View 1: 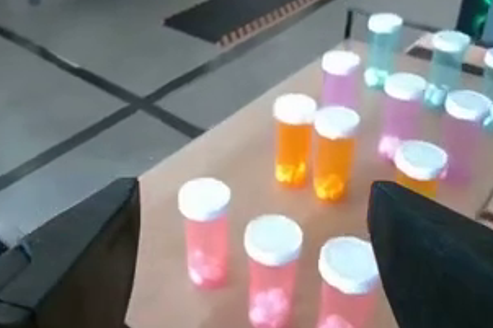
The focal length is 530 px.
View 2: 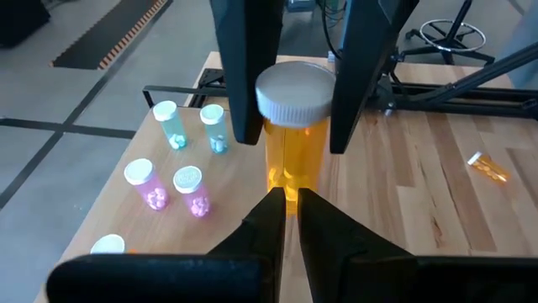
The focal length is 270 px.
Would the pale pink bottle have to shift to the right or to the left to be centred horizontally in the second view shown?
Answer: Right
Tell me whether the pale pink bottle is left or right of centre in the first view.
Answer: Right
